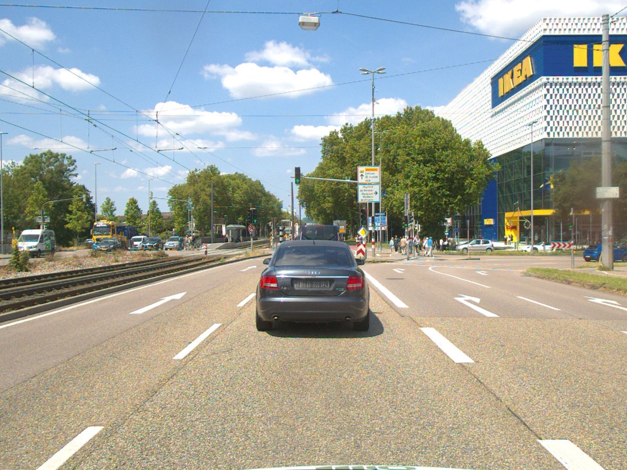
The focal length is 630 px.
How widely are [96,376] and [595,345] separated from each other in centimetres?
674

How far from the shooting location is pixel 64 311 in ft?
42.2

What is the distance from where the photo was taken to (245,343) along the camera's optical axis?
908 cm

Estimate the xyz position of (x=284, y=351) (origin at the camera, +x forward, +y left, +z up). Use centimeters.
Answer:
(839, 39, -147)

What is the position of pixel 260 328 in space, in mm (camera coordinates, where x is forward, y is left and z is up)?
(9971, 831, -1405)

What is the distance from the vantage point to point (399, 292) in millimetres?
17122

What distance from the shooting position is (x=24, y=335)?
382 inches

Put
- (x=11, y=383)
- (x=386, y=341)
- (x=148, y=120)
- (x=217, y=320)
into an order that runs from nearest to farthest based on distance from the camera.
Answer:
(x=11, y=383), (x=386, y=341), (x=217, y=320), (x=148, y=120)

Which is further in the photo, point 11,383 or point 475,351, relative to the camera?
point 475,351

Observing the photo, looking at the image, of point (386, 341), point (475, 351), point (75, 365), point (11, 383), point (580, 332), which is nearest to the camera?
point (11, 383)

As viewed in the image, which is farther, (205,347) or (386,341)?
(386,341)

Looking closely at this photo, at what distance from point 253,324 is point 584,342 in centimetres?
533

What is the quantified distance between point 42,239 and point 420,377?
59.0 meters

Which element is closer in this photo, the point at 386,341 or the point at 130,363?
the point at 130,363

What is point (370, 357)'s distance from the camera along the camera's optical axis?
808 centimetres

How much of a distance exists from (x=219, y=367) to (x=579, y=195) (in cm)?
7433

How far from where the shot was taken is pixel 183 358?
7819 millimetres

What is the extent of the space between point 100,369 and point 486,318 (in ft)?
24.9

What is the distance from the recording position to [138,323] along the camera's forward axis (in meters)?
11.1

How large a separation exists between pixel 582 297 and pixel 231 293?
924cm

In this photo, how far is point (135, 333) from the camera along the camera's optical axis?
9932 mm

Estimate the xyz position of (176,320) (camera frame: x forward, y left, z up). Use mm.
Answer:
(11432, 2447, -1469)

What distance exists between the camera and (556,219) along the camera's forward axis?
254ft
